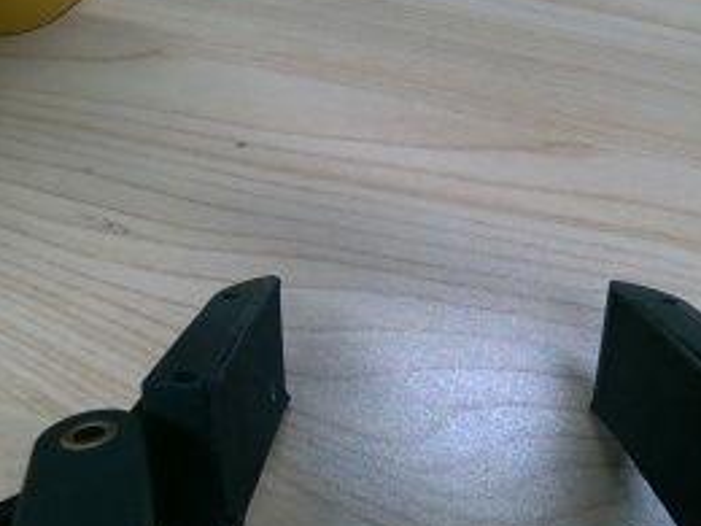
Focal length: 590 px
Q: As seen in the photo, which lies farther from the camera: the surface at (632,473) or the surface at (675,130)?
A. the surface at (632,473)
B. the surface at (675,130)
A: B. the surface at (675,130)
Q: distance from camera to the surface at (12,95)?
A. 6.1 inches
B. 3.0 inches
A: A. 6.1 inches
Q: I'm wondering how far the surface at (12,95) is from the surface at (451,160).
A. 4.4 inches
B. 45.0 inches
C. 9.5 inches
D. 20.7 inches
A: A. 4.4 inches
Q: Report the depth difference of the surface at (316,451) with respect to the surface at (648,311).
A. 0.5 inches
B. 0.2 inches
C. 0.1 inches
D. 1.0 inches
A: D. 1.0 inches
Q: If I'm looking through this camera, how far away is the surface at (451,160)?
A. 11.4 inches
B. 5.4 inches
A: B. 5.4 inches
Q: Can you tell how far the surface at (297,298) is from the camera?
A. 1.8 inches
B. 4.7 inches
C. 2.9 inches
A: B. 4.7 inches
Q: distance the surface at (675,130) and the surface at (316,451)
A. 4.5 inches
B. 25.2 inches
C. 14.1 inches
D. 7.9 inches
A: A. 4.5 inches
